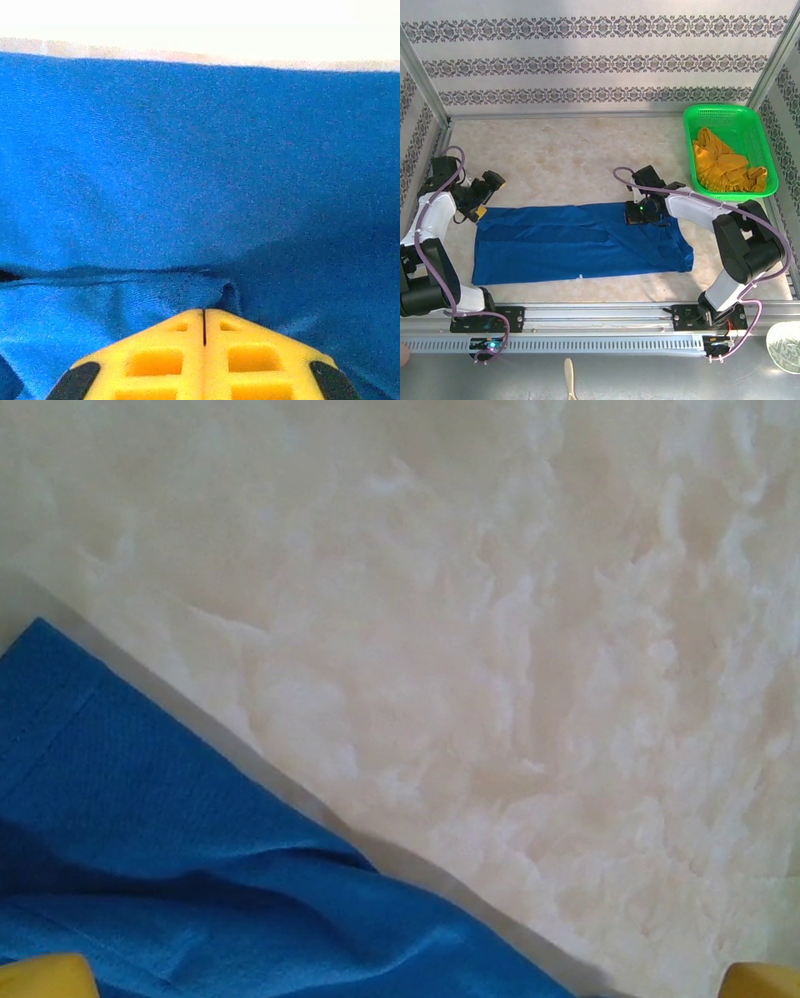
How far should the end effector advance along its axis to be level with the blue t-shirt at (221, 965) (centimetres)? Reply in plain English. -> 6.0 cm forward.
You're trying to reach the blue t-shirt at (221, 965). Move left or right? Reply in plain English. -> It's left for the blue t-shirt at (221, 965).
